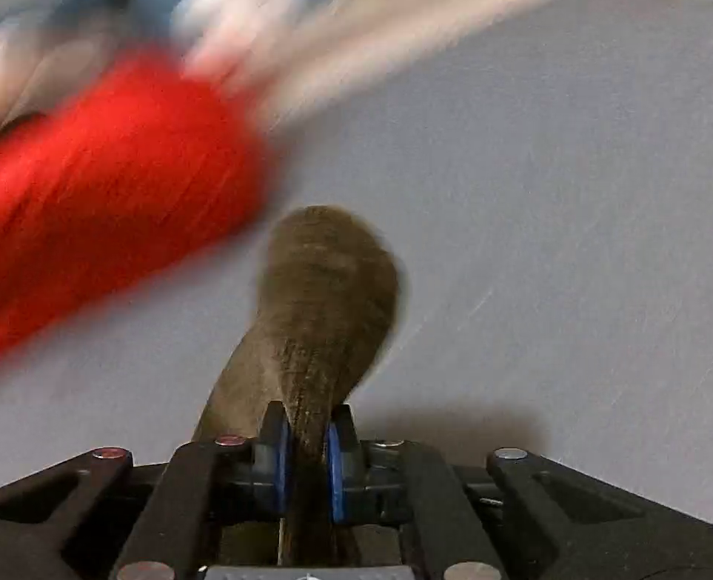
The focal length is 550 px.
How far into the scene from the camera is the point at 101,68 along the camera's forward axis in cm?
72.6

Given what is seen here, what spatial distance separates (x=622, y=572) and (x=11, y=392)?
771 mm

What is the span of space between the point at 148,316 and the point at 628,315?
0.506 meters

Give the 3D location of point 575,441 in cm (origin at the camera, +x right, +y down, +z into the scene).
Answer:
(10.9, 7.4, 25.4)

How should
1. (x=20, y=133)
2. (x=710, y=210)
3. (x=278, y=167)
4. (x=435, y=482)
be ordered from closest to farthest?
(x=435, y=482)
(x=710, y=210)
(x=20, y=133)
(x=278, y=167)

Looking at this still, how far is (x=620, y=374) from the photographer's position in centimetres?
27.2

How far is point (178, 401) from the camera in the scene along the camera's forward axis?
0.441 metres

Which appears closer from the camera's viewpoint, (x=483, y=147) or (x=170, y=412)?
(x=170, y=412)

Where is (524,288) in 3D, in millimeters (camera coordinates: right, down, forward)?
(114, -1, 365)

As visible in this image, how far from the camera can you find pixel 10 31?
684mm

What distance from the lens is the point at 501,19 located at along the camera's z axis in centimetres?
103.3

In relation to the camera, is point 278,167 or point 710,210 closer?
point 710,210

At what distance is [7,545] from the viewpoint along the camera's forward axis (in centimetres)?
5.7

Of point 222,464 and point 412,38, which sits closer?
point 222,464

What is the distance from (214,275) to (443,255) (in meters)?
0.291

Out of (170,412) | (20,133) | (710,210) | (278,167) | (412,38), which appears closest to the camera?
(710,210)

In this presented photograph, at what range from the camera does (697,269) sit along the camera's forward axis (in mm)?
298

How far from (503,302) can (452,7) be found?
0.958 metres

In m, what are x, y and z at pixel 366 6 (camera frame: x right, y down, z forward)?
(0.029, -0.599, 1.071)

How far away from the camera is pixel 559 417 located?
270 mm

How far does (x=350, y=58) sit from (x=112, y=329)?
2.549ft

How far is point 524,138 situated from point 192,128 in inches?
15.25

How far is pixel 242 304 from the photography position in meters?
0.531
